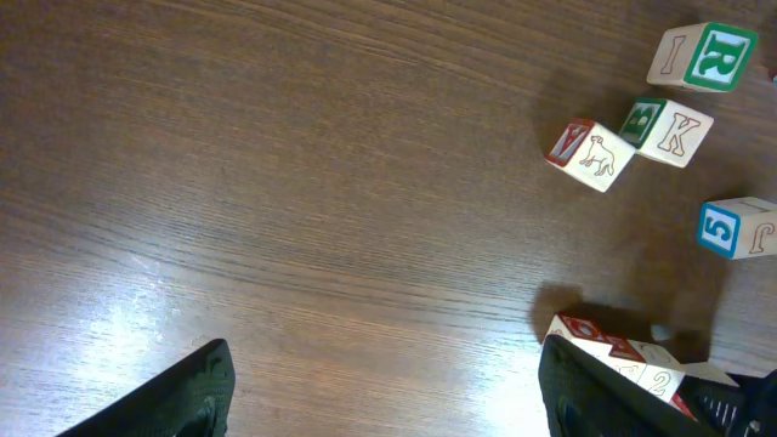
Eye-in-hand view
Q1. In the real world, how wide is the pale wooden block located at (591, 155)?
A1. 38 mm.

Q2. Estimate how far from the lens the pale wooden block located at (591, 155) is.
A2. 220 mm.

